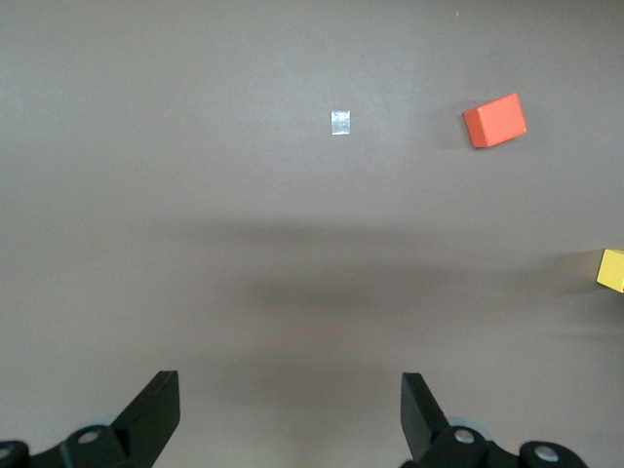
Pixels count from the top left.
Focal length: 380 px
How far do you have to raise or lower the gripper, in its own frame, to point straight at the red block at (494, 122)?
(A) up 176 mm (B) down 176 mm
(A) up 176 mm
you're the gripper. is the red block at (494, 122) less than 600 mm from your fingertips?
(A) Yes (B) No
(A) Yes
